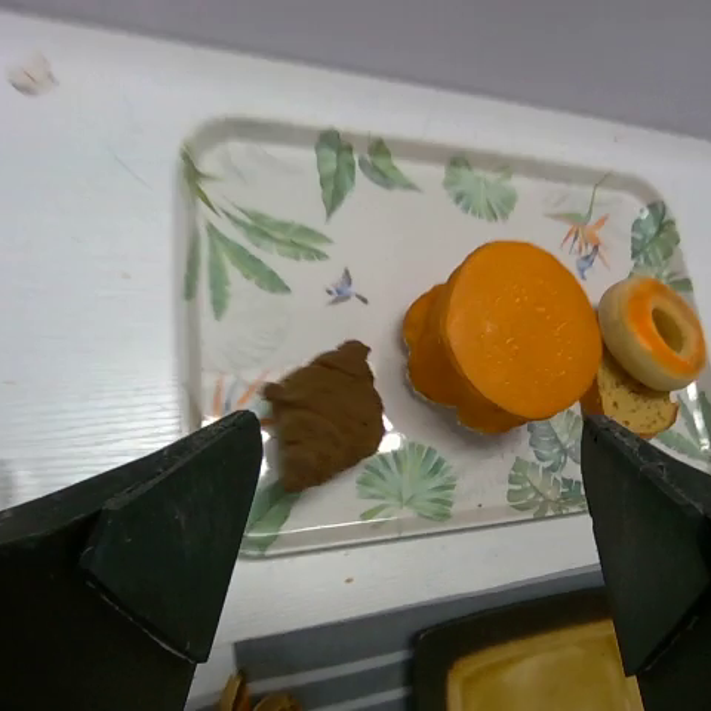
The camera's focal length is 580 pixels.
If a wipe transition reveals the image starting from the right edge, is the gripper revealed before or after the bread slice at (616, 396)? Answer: after
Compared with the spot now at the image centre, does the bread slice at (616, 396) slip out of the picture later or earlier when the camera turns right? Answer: later
